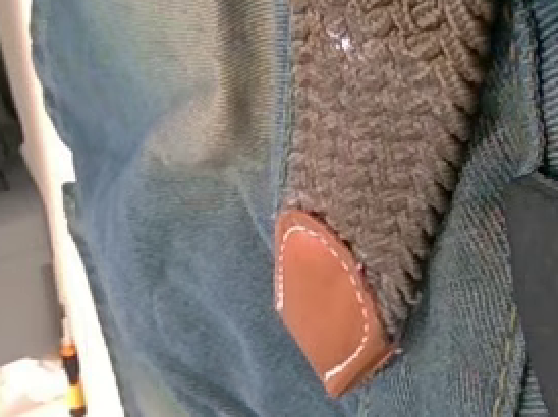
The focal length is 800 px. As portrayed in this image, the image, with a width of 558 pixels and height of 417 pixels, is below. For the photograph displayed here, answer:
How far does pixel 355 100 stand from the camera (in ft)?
0.386

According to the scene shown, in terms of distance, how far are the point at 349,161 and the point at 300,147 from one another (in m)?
0.016

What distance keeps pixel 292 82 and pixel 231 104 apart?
0.146 ft

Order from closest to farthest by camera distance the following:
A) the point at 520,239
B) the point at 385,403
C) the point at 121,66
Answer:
the point at 520,239, the point at 385,403, the point at 121,66

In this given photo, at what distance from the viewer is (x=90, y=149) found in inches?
12.65

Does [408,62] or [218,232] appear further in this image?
[218,232]

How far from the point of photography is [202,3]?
158mm

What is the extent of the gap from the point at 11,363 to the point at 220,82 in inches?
26.02

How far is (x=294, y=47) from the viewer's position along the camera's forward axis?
13.0 centimetres

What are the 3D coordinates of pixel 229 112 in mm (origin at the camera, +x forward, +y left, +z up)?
(176, 11, 21)

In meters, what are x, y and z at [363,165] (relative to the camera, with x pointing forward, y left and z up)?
(0.123, -0.013, 0.006)

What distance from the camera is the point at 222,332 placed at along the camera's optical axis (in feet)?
0.694

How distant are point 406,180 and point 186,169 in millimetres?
87

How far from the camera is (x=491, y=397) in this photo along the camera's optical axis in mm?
113

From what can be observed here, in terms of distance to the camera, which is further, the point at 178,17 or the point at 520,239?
the point at 178,17

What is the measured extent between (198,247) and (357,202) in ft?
0.294

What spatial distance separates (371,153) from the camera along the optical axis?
0.396 feet

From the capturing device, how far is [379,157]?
0.120 m

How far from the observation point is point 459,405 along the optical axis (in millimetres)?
121

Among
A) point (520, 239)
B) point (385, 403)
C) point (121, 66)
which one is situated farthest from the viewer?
point (121, 66)

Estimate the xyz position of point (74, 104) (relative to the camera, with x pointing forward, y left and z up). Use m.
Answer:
(0.324, 0.084, 0.043)

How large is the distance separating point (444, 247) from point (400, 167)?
14 mm

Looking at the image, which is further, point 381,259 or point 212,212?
point 212,212
